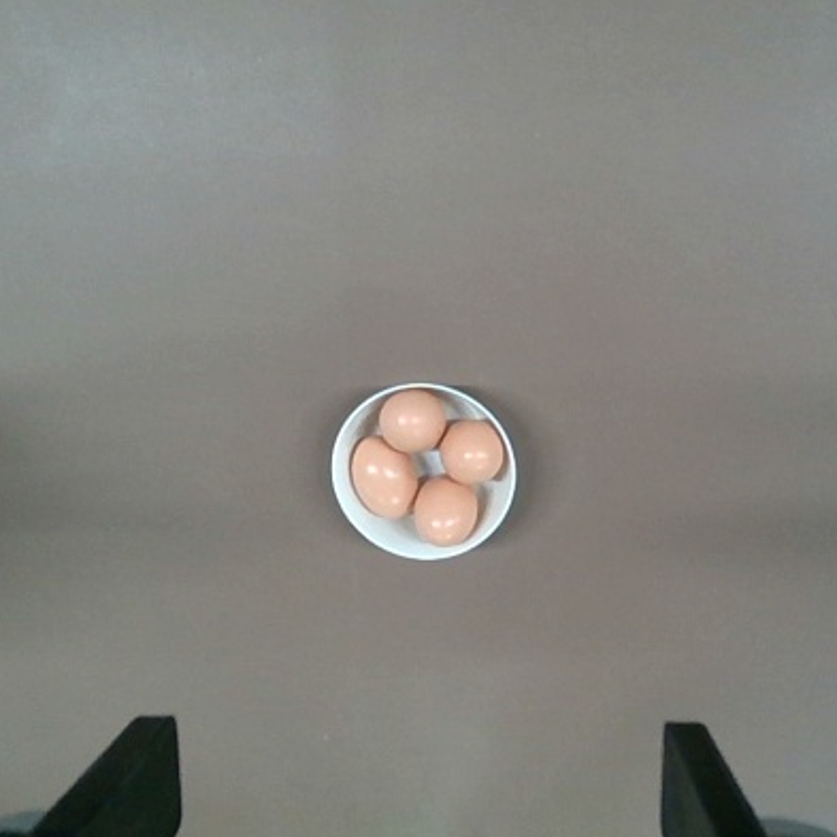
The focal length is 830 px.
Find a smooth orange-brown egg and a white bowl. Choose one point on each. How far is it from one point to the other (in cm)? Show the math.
Smooth orange-brown egg: at (473, 452), depth ~ 52.0 cm
White bowl: at (395, 533), depth ~ 55.2 cm
Offset in the image plane ~ 7.6 cm
Depth offset = 55.2 - 52.0 = 3.2 cm
Distance = sqrt(offset in the image plane**2 + depth offset**2) = sqrt(7.6**2 + 3.2**2) = 8.2 cm
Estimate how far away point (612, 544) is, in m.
0.59
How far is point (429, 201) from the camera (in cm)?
52.7
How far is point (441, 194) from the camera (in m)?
0.53
